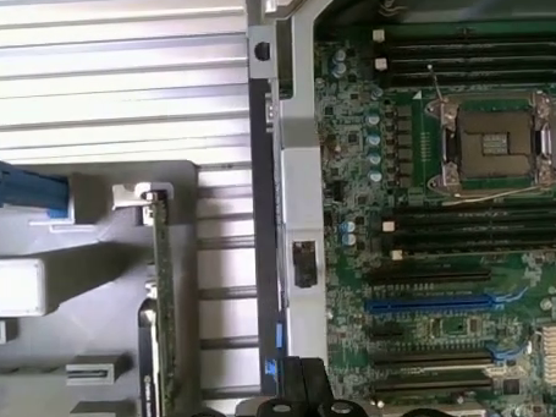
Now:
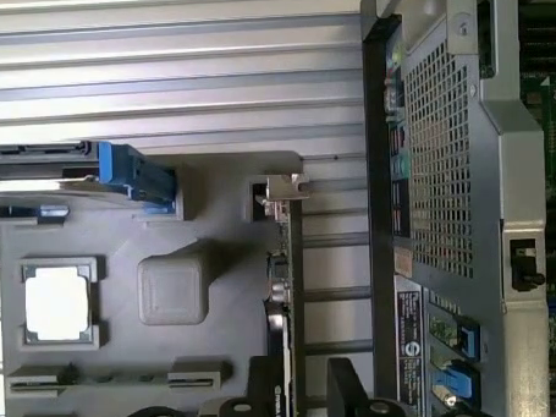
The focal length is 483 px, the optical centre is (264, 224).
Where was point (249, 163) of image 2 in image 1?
[146, 171]
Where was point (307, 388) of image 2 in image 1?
[202, 380]
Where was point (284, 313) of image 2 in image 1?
[154, 309]
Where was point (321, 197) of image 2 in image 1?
[216, 202]
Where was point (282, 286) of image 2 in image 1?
[151, 284]
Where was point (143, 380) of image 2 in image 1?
[45, 372]
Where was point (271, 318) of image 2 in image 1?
[144, 313]
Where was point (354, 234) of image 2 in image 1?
[249, 236]
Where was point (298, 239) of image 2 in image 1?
[191, 241]
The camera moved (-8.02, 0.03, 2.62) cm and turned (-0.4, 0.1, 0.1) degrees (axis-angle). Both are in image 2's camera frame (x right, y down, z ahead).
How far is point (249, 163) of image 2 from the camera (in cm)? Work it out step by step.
In image 1: (146, 171)
Lens distortion: small
Without the rotation = (146, 171) rotated by (0.4, -0.1, -0.1) degrees = (145, 168)
Shift in x = 145 − 249 = -104 px
Pixels from centre = 145 − 264 = -119 px
Depth = (focal length × move right − pixels from centre × move ahead) ÷ shift = (483 × (-8.02) − (-119) × 2.62) ÷ (-104) = (-3873.66 − (-311.78)) ÷ (-104) = -3561.88 ÷ (-104) = 34.2 cm
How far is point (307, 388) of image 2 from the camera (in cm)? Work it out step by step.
In image 1: (202, 380)
Lens distortion: small
Without the rotation = (202, 380) rotated by (0.4, -0.1, -0.1) degrees = (202, 376)
Shift in x = 202 − 307 = -105 px
Pixels from centre = 202 − 264 = -62 px
Depth = (focal length × move right − pixels from centre × move ahead) ÷ shift = (483 × (-8.02) − (-62) × 2.62) ÷ (-105) = (-3873.66 − (-162.44)) ÷ (-105) = -3711.22 ÷ (-105) = 35.3 cm
